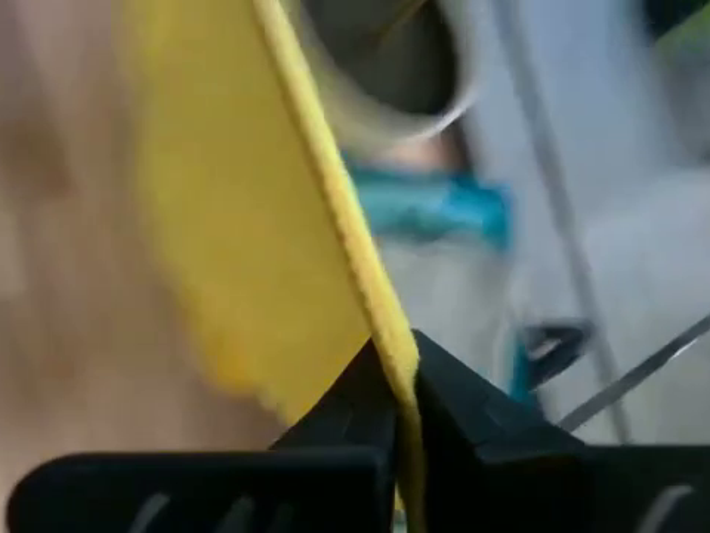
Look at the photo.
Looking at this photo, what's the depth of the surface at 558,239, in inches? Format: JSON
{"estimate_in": 76.7}
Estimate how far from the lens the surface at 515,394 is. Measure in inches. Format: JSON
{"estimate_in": 15.4}
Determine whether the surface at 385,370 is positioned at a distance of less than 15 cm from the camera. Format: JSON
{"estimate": true}
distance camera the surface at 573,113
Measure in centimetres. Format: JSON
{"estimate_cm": 211.9}
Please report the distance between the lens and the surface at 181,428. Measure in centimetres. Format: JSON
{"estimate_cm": 32.3}
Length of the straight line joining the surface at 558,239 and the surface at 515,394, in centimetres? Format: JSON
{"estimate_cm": 171.9}
